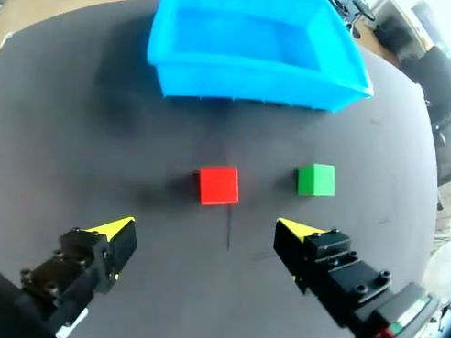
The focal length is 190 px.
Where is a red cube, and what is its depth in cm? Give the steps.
Pixel: (218, 185)
Edge pixels: (199, 185), (238, 185)
Span in pixels = 238 − 199 = 39 px
True span ≈ 3.2 cm
Distance = focal length × true span / span in pixels = 190 × 3.2 / 39 = 15.6 cm
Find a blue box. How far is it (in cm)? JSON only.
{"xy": [196, 81], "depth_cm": 16.2}
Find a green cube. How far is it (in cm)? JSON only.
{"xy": [315, 179], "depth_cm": 15.9}
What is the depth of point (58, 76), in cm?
18.9
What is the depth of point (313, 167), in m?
0.164
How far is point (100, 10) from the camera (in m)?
0.220
